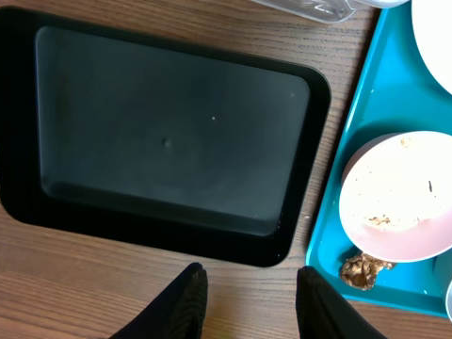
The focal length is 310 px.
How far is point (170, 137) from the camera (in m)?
0.292
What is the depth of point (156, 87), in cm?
27.6
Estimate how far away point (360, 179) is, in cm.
28.6
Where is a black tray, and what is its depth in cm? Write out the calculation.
Location: (158, 131)
Edge pixels: (121, 240), (162, 39)
Span in pixels = √((162 - 121)² + (240 - 39)²) = 205 px
Actual span ≈ 18.8 cm
Depth = focal length · actual span / span in pixels = 310 · 18.8 / 205 = 28.4 cm
